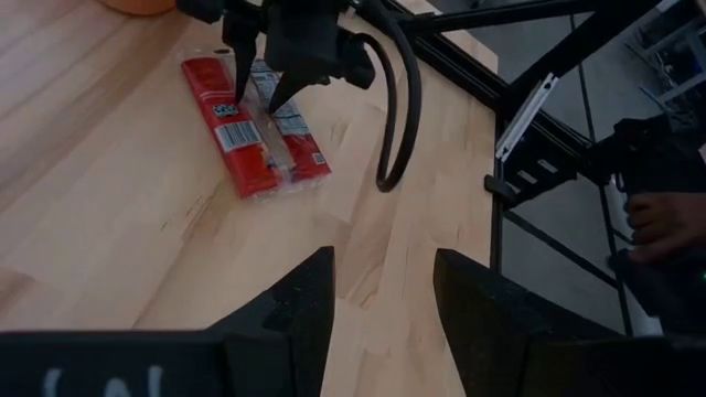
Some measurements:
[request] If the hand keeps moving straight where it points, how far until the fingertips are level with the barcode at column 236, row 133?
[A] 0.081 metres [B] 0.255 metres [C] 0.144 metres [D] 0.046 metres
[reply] B
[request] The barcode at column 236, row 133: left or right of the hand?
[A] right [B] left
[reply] B
